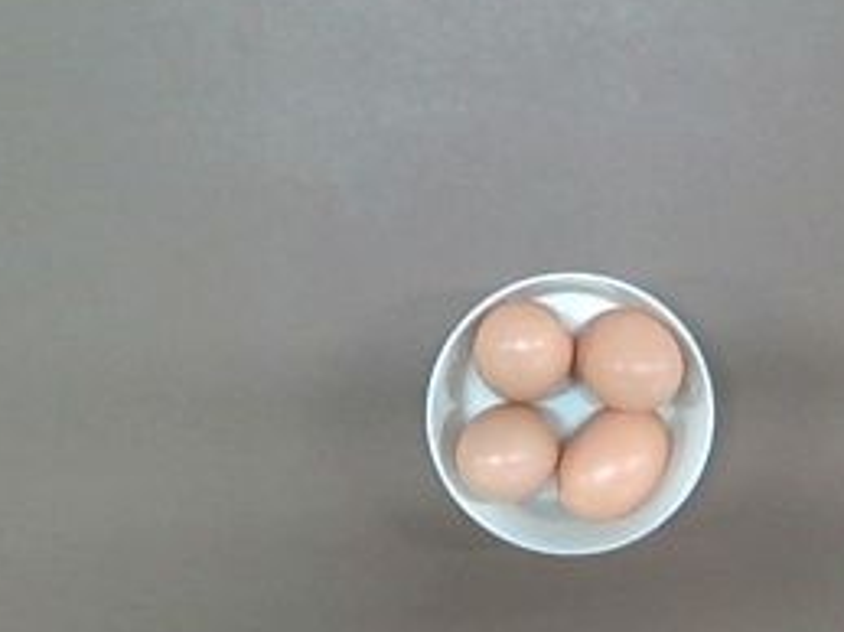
<question>Which would use up more space in a suitcase: the topmost egg near x=519, y=343 or the white bowl near x=532, y=522?</question>
<answer>the white bowl</answer>
<question>If each were laid down on its own shelf, which would need the longer shelf, the white bowl near x=532, y=522 or the topmost egg near x=519, y=343?</question>
<answer>the white bowl</answer>
